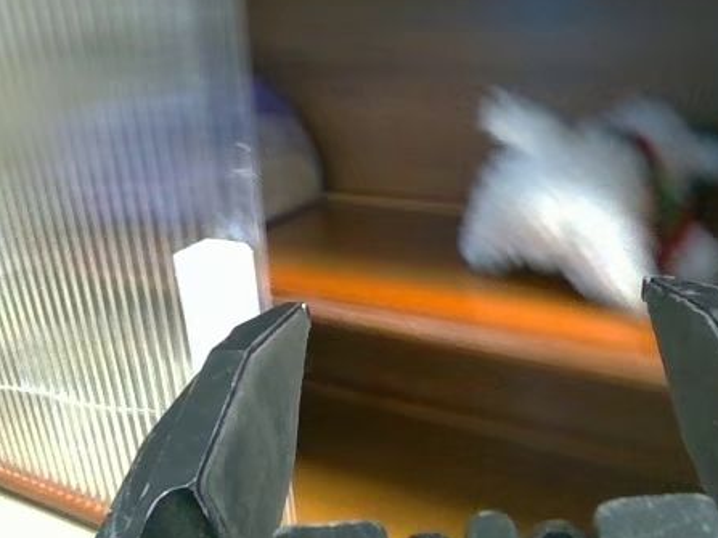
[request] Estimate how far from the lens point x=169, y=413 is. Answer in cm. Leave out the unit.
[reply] 8.1
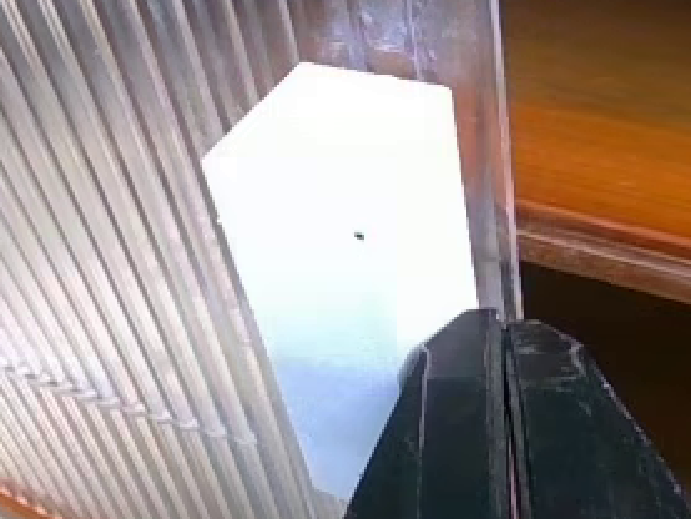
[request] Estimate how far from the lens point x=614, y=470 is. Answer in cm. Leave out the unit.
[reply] 7.9
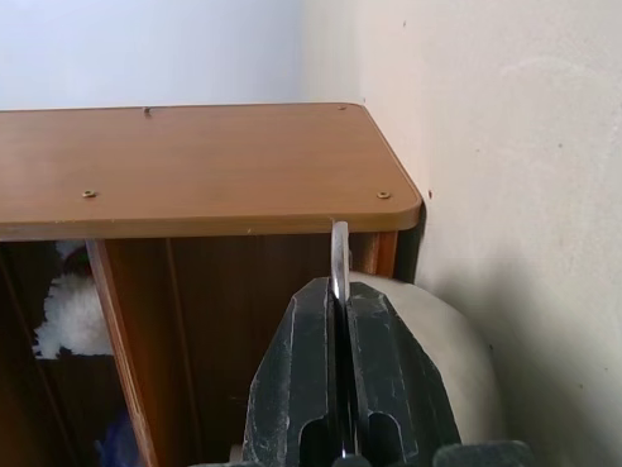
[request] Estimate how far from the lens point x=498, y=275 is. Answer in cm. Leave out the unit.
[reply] 20.2
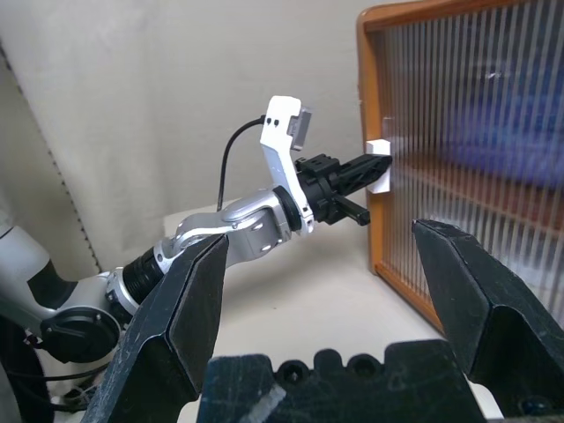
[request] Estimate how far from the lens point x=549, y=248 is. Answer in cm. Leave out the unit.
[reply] 22.6
